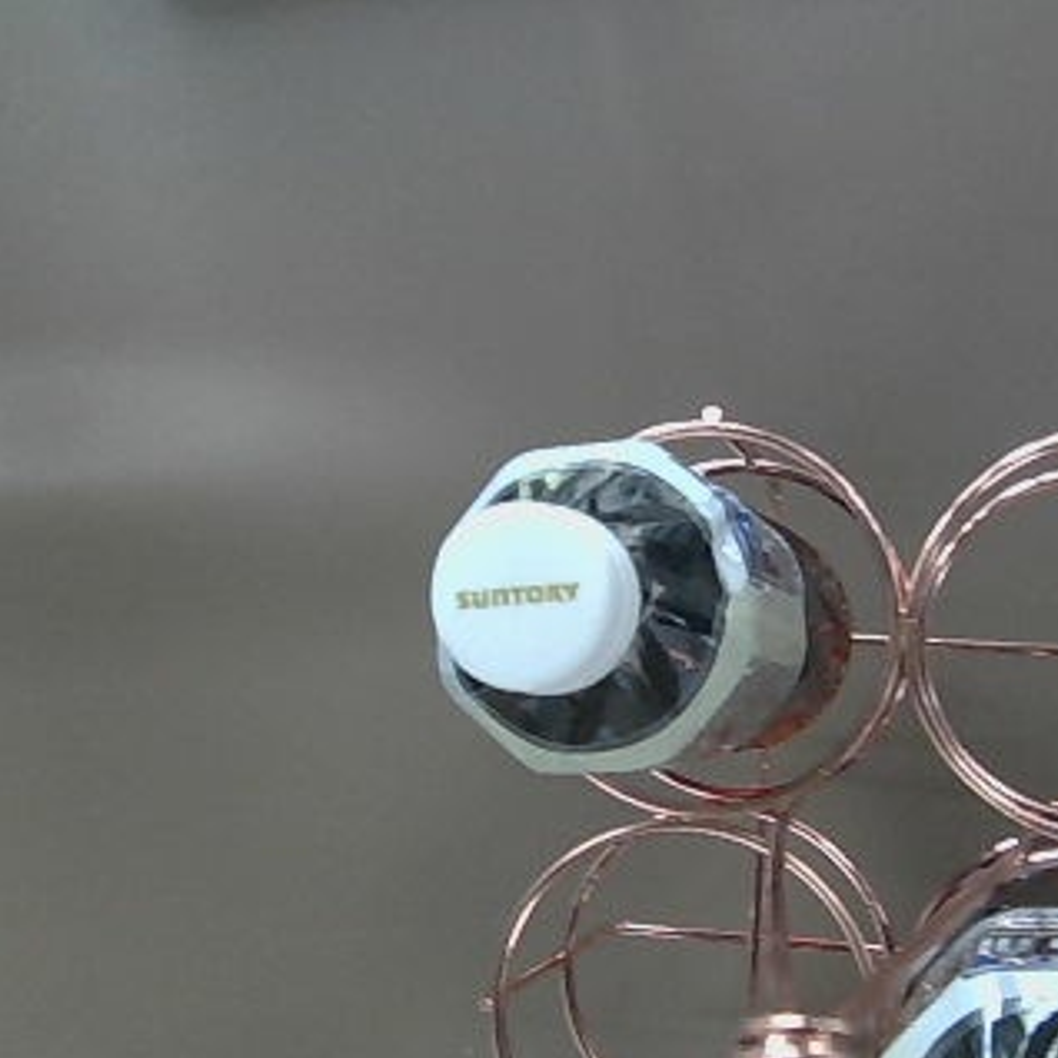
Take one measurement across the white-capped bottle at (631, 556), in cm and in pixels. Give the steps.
Actual size ≈ 6.1 cm
Edge pixels: (616, 443), (660, 766)
Size in pixels = sqrt((660 - 616)^2 + (766 - 443)^2) = 326 px
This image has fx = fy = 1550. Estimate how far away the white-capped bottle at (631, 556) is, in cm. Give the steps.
Distance = focal length * actual size / size in pixels = 1550 * 6.1 / 326 = 29.0 cm
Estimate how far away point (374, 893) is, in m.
0.53
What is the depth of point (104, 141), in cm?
55.4
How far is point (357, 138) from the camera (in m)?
0.54
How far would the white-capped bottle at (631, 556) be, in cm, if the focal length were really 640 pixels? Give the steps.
Distance = focal length * actual size / size in pixels = 640 * 6.1 / 326 = 12.0 cm
